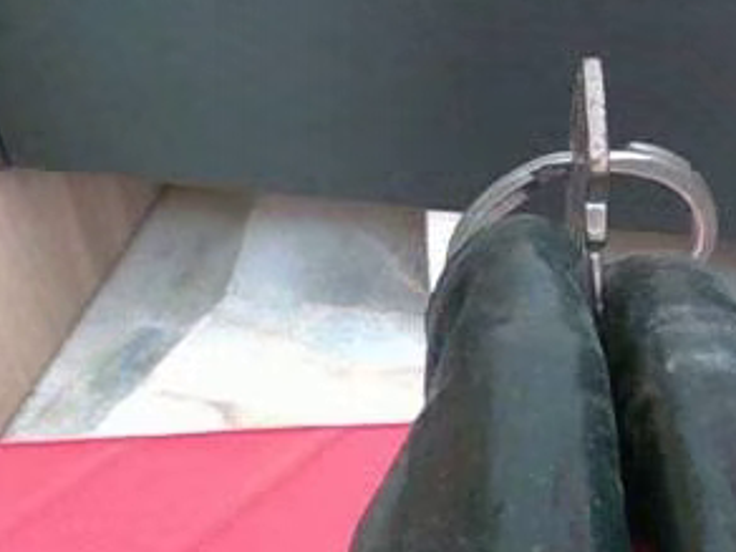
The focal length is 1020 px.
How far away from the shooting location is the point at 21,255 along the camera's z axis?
3.097 ft

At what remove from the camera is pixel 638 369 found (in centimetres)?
6.8

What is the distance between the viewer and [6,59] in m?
0.806

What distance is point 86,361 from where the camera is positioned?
101.8 cm

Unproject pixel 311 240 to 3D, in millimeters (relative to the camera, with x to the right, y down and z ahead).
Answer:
(-60, -40, 1131)

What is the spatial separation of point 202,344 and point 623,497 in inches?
38.69

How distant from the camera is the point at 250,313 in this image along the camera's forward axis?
1.053 m

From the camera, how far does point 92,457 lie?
1.148 ft

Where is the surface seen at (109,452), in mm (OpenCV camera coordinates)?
(-84, 58, 351)

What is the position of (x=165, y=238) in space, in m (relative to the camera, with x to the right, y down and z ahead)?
(-0.218, -0.042, 1.151)

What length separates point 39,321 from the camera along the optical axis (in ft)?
3.233

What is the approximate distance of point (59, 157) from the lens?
0.861 meters

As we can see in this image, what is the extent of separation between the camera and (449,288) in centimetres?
7.9
